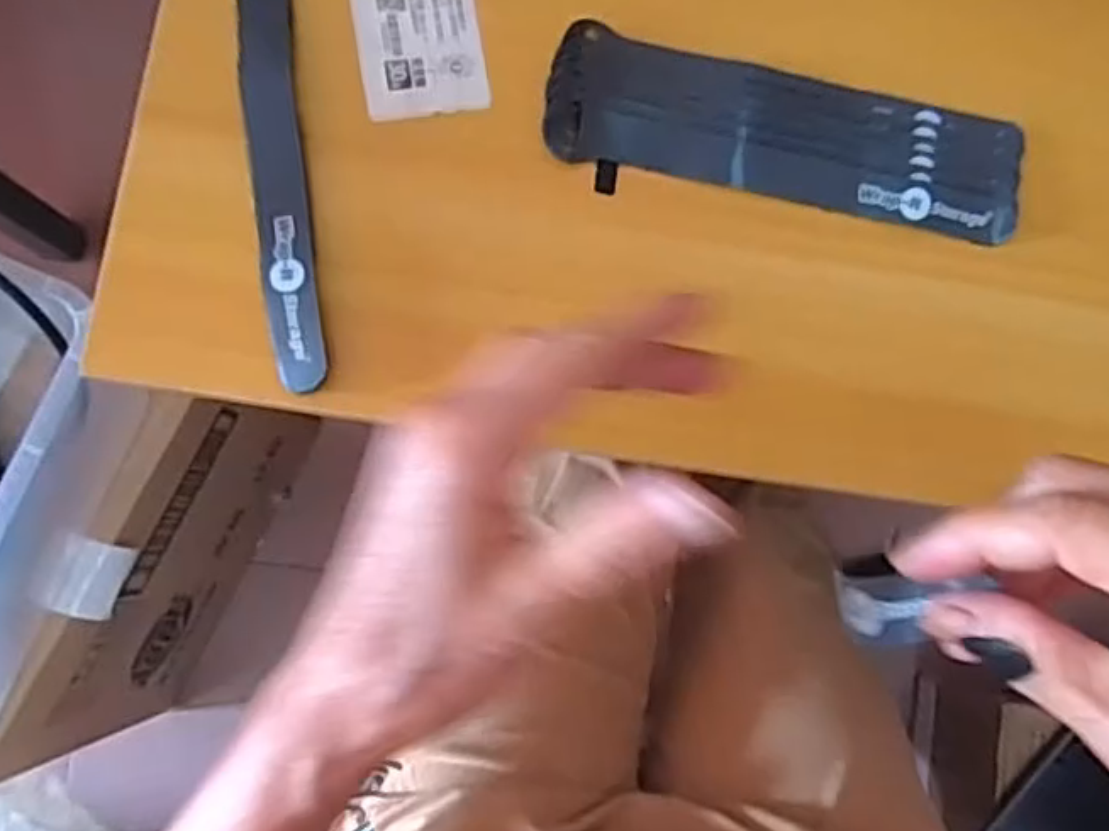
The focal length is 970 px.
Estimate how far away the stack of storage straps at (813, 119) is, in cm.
40.1
